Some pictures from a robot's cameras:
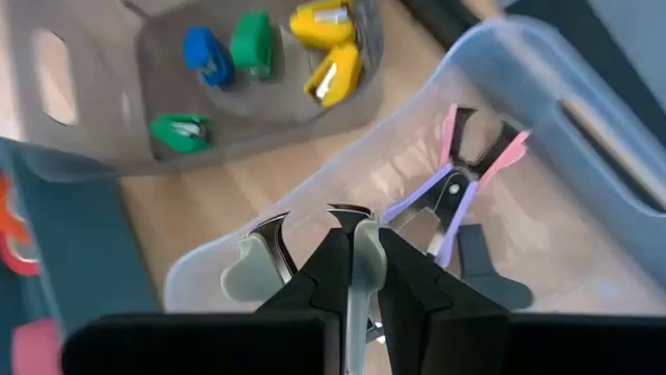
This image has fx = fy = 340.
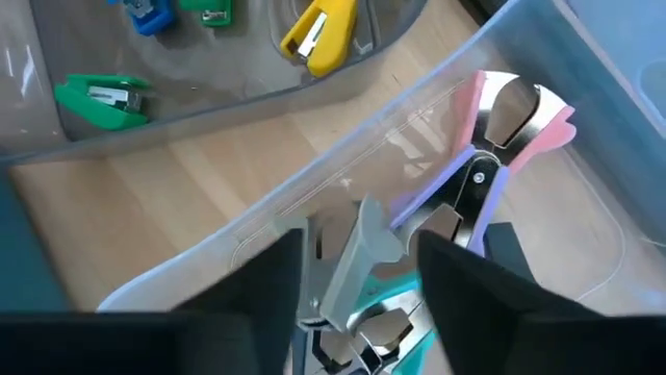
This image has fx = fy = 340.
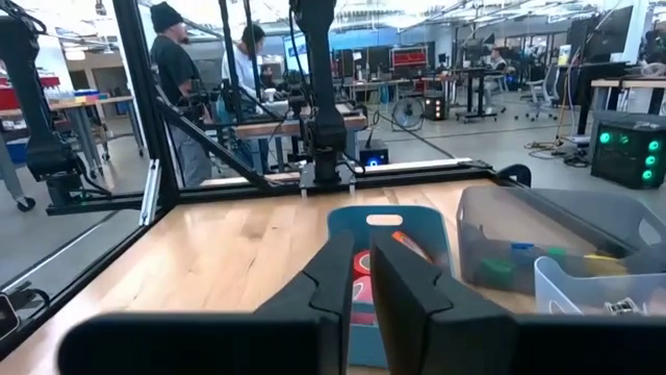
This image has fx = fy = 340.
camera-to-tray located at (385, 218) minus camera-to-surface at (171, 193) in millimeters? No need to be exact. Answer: Something like -302 mm.
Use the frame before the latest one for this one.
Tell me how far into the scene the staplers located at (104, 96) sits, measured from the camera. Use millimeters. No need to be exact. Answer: The depth is 163 mm.
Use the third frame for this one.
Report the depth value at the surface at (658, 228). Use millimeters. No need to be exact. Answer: Looks like 364 mm.
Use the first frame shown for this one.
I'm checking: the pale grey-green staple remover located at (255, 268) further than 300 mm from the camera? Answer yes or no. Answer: No
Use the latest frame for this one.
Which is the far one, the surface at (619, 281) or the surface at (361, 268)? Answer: The surface at (361, 268), I'd say.
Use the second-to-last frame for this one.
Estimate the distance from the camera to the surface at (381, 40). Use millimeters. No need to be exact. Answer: Depth: 164 mm.
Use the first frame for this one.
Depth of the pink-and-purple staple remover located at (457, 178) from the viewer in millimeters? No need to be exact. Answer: I'd say 185 mm.
